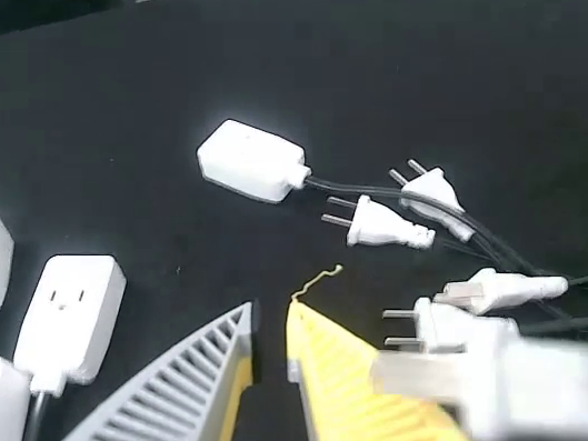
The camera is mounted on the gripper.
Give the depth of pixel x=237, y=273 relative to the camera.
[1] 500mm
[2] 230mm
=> [2] 230mm
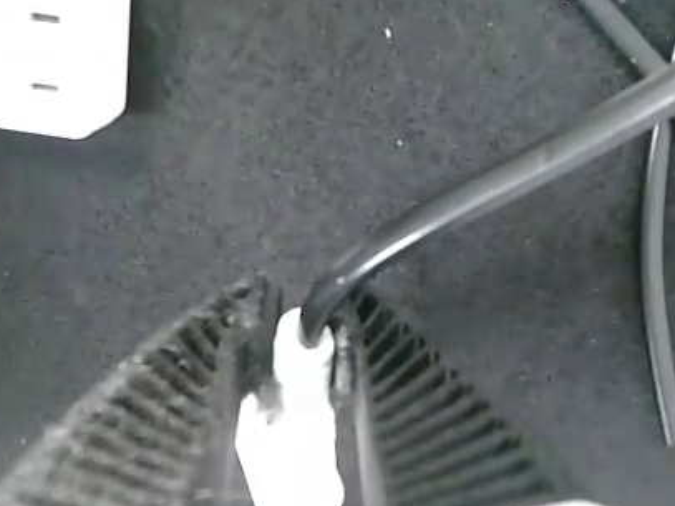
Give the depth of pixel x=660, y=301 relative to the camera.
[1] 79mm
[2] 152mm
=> [2] 152mm
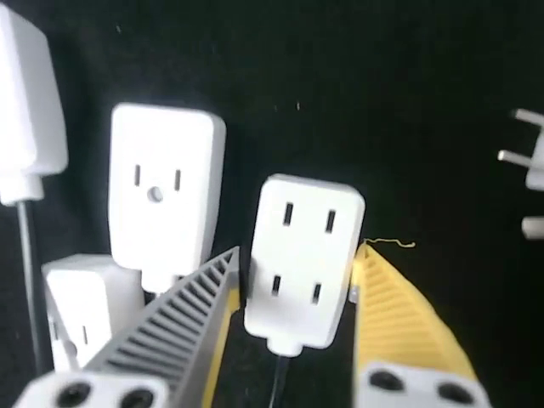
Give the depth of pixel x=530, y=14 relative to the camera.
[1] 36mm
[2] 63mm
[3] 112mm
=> [3] 112mm
